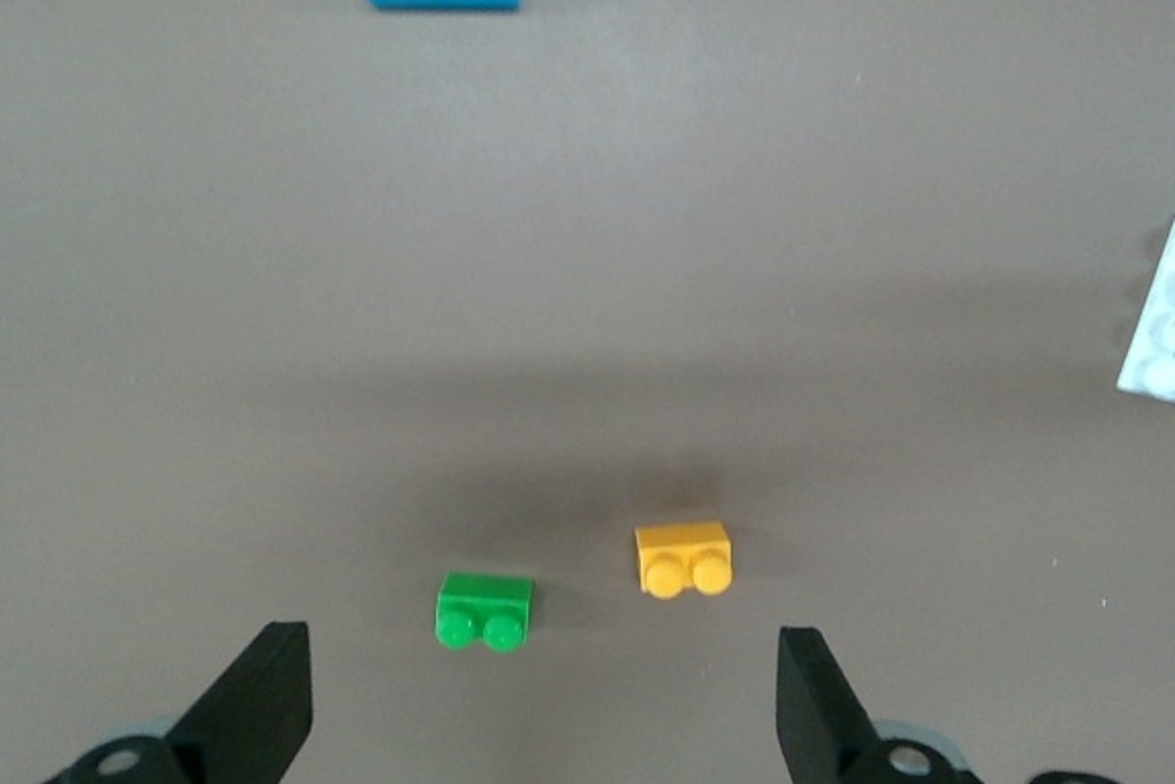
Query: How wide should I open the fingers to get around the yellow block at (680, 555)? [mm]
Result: Approximately 61mm
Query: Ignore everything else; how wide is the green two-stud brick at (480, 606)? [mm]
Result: Approximately 44mm
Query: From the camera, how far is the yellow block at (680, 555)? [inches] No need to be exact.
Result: Approximately 21in
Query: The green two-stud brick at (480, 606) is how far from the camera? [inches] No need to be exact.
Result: Approximately 21in
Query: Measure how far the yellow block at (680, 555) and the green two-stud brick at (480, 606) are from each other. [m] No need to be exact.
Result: Approximately 0.14m
